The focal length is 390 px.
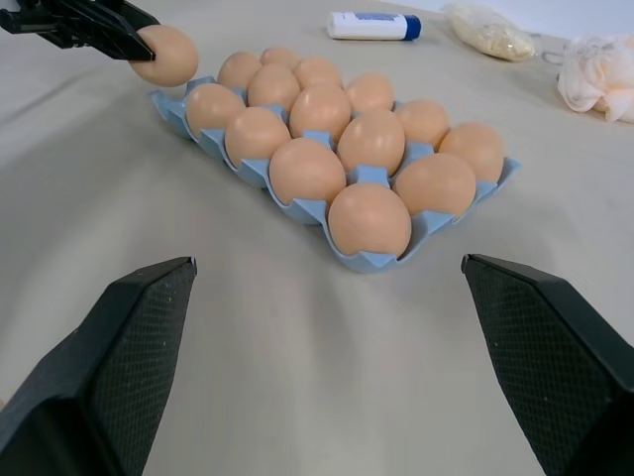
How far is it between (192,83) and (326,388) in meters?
0.262

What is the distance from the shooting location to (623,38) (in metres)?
0.371

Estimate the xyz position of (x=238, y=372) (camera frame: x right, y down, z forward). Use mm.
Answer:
(-30, 61, 170)

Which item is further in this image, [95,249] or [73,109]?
[73,109]

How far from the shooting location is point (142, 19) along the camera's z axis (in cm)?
29.6

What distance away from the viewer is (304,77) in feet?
1.032

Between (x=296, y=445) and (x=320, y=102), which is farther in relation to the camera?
(x=320, y=102)

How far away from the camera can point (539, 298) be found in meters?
0.071

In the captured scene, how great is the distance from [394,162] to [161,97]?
18.3cm

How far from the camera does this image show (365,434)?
6.06 inches

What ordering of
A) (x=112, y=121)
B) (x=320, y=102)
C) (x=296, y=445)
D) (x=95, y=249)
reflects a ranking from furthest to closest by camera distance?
(x=112, y=121) > (x=320, y=102) > (x=95, y=249) > (x=296, y=445)

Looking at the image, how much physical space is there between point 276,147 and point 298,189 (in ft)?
0.131

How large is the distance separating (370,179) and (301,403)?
0.411 ft

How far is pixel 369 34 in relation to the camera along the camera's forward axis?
1.740 feet

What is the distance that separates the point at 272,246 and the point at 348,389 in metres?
0.095

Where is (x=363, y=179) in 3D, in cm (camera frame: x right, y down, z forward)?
(3.1, -3.0, 22.4)

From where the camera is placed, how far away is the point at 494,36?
513 mm

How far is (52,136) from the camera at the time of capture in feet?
1.004

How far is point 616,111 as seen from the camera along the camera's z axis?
0.382 meters

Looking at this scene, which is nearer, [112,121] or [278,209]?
[278,209]

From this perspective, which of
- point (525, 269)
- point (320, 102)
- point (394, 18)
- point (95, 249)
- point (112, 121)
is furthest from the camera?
point (394, 18)

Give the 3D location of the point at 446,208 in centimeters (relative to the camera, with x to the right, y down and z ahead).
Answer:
(7.7, -1.3, 21.7)

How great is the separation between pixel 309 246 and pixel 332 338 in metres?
0.064
